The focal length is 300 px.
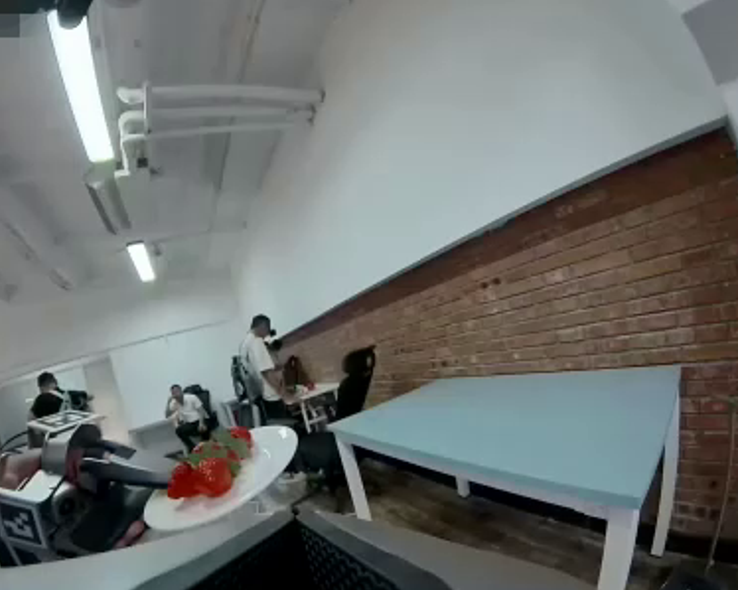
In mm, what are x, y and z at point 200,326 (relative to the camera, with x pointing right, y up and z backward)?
(-2306, -365, -3668)

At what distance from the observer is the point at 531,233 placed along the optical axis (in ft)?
4.088

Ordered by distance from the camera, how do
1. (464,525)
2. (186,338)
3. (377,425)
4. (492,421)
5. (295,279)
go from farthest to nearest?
(186,338) > (295,279) > (464,525) > (377,425) > (492,421)

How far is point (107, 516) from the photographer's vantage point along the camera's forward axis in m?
0.144

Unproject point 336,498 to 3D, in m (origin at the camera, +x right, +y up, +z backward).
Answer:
(-0.152, -1.228, -1.543)

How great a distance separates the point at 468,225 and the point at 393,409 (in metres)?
0.829

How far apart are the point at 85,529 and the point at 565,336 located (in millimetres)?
1466

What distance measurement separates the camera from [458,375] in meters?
1.547

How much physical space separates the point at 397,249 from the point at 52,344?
4.488 m

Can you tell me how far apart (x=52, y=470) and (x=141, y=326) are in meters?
4.251

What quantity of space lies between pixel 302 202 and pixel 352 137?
0.656 meters

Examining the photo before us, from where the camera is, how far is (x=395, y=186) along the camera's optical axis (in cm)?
157.9

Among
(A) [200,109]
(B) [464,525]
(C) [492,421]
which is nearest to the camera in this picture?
(C) [492,421]

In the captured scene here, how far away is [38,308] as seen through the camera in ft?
8.573

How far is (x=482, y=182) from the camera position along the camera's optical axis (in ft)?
4.086

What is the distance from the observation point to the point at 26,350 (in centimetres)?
232.0

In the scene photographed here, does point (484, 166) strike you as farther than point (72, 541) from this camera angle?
Yes

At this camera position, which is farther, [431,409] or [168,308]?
[168,308]

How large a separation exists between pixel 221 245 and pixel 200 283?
749mm

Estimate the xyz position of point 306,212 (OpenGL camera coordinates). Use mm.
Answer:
(-439, 623, -2200)

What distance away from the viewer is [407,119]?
1.462 m

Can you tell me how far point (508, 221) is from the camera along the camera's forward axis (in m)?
1.313

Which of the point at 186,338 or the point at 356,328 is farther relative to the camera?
the point at 186,338
